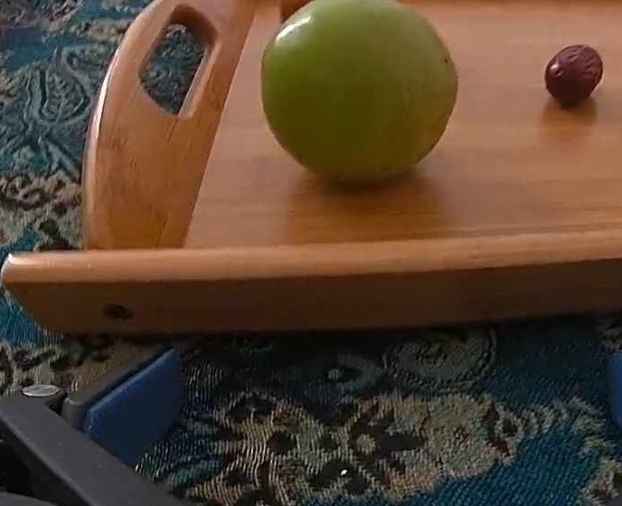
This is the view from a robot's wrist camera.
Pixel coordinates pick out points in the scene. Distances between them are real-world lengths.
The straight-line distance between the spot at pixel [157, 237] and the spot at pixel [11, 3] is 32.0 cm.
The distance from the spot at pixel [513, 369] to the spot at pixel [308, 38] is 10.4 cm.
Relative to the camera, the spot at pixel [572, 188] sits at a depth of 20.3 cm.
